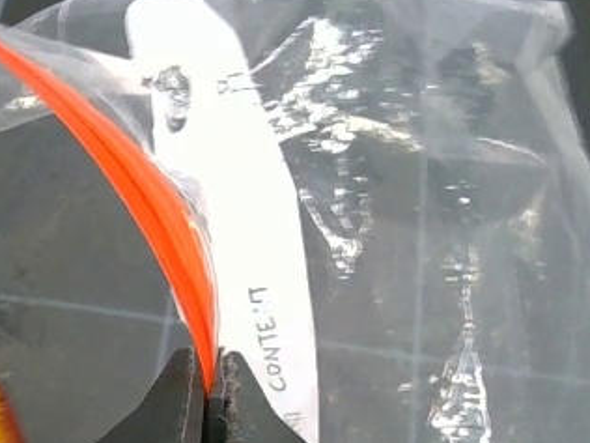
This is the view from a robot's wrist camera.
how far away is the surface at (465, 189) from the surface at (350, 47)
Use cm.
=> 8.1cm.
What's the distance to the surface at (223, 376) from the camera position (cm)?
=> 12.5cm.
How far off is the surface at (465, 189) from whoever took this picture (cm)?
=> 33.1cm.
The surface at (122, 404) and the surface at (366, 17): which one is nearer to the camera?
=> The surface at (122, 404).
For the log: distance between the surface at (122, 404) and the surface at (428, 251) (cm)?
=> 14.2cm.
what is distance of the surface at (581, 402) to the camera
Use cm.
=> 30.4cm.
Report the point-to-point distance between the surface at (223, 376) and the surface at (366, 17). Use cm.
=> 25.0cm.
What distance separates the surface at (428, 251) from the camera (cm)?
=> 31.6cm.
